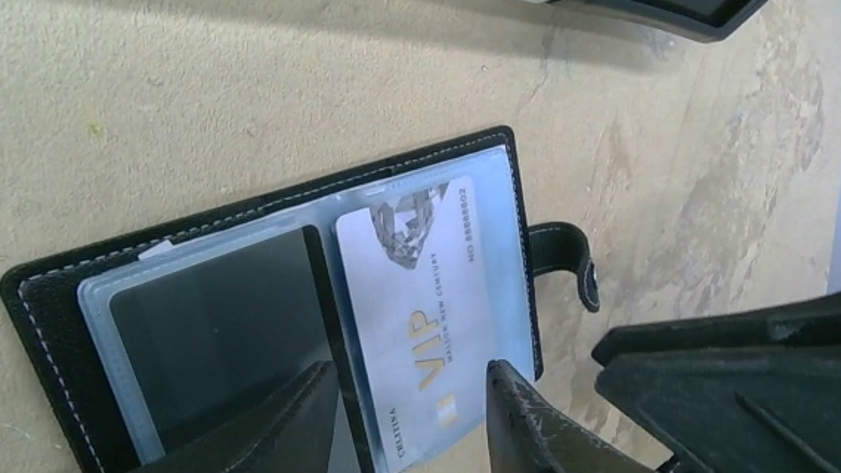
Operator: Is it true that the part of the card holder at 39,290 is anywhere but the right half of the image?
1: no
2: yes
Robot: 2
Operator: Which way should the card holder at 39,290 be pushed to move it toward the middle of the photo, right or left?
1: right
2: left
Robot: 1
